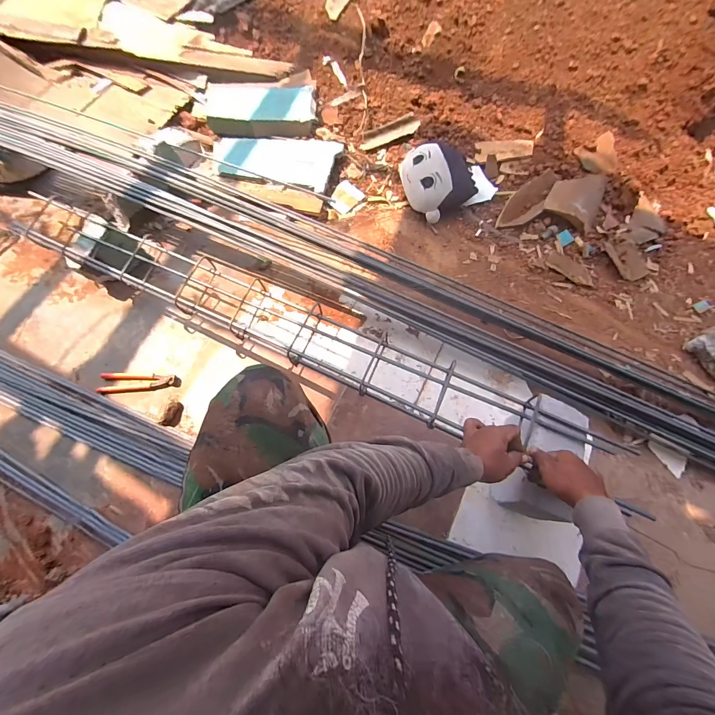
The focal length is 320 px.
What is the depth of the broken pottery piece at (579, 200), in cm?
111.0
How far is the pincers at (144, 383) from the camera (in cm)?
92.7
